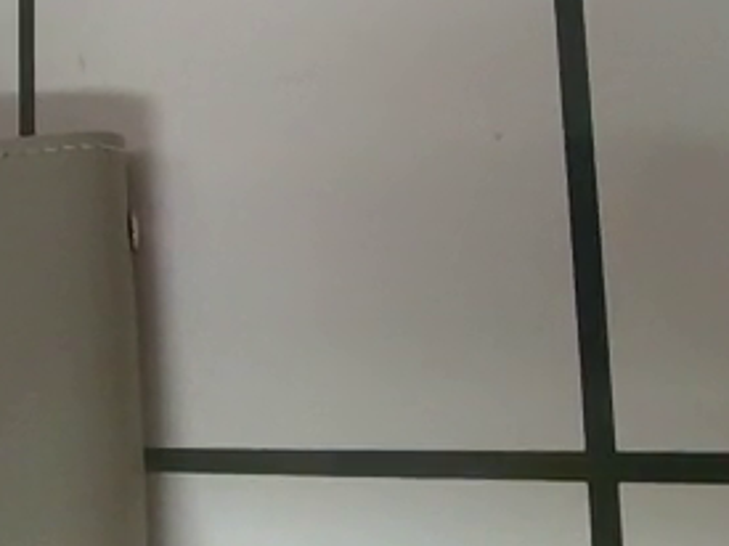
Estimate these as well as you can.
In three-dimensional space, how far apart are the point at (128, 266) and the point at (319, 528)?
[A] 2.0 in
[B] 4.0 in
[A] 2.0 in
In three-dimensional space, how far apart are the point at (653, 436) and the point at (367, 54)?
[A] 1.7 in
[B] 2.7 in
[B] 2.7 in
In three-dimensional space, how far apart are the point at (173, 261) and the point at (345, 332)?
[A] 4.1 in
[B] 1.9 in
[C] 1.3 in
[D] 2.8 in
[C] 1.3 in
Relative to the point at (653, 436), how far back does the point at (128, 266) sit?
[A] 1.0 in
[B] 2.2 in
[A] 1.0 in
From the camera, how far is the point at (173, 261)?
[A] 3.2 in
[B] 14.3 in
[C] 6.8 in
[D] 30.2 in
[C] 6.8 in
